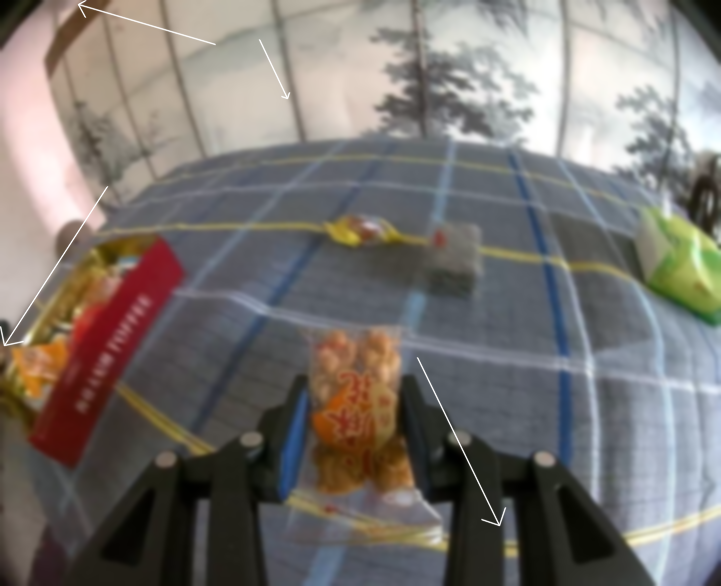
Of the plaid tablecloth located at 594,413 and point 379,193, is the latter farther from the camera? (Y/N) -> Y
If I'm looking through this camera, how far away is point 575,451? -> Depth: 11.1 centimetres.
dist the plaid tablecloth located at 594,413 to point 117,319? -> Just about 35.4 centimetres.
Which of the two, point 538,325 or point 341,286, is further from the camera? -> point 341,286
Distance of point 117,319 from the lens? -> 18.0 centimetres from the camera.
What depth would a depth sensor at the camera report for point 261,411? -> It's 15.6 centimetres away.
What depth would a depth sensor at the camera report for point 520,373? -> I'd say 15.4 centimetres.
